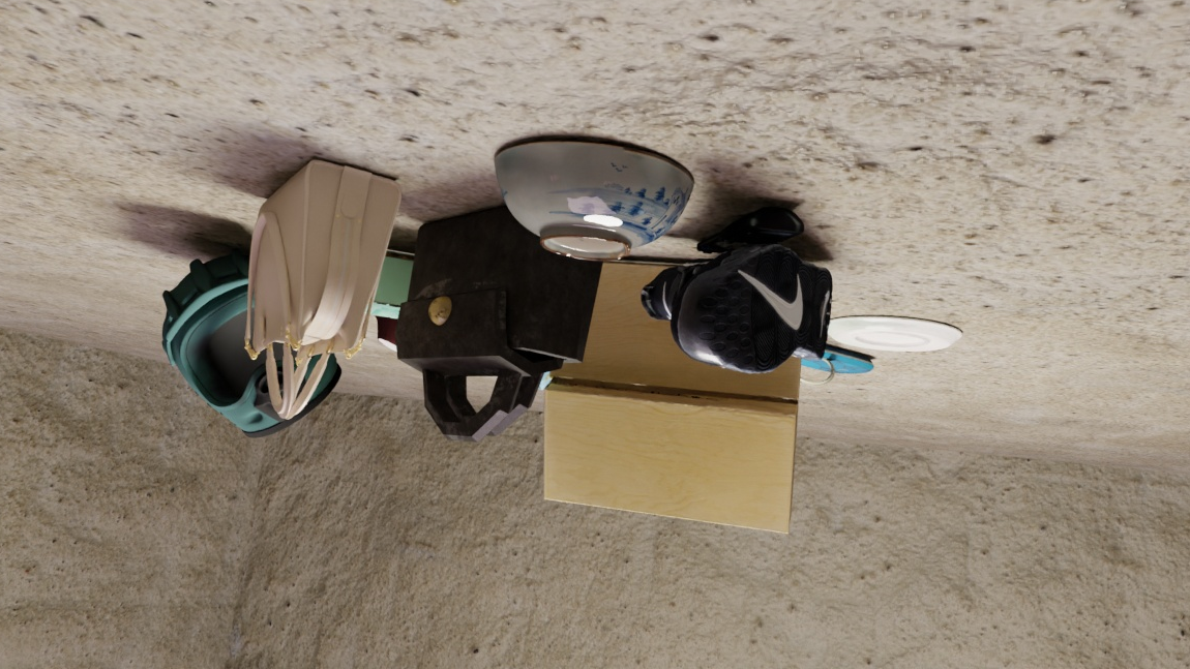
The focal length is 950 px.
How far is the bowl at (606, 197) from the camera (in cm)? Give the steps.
Edges: (495, 177), (693, 189)
Physical span ≈ 14.3 cm
Span in pixels = √((693 - 495)² + (189 - 177)²) = 198 px
Distance from the camera = focal length · physical span / span in pixels = 950 · 14.3 / 198 = 68.6 cm
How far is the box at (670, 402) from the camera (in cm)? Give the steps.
Edges: (668, 265), (668, 517)
Physical span ≈ 24.9 cm
Span in pixels = 517 - 265 = 252 px
Distance from the camera = focal length · physical span / span in pixels = 950 · 24.9 / 252 = 93.9 cm
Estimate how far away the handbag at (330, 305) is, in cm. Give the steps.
Edges: (348, 165), (281, 420)
Physical span ≈ 22.3 cm
Span in pixels = √((348 - 281)² + (420 - 165)²) = 264 px
Distance from the camera = focal length · physical span / span in pixels = 950 · 22.3 / 264 = 80.2 cm
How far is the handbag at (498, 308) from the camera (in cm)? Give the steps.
Edges: (498, 205), (498, 433)
Physical span ≈ 19.9 cm
Span in pixels = 433 - 205 = 228 px
Distance from the camera = focal length · physical span / span in pixels = 950 · 19.9 / 228 = 82.9 cm
